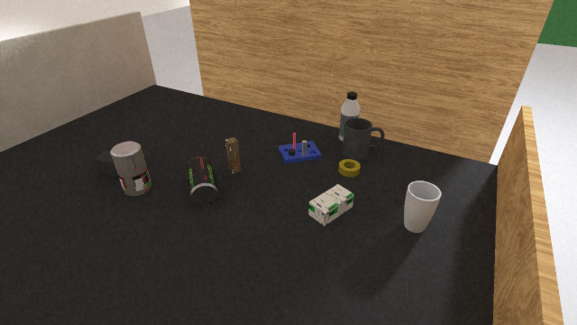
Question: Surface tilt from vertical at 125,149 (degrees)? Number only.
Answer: 89

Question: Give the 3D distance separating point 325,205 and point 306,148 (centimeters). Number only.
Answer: 28.3

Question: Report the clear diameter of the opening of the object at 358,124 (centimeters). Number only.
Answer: 7.0

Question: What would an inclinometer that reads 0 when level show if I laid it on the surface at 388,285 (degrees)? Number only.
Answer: 0

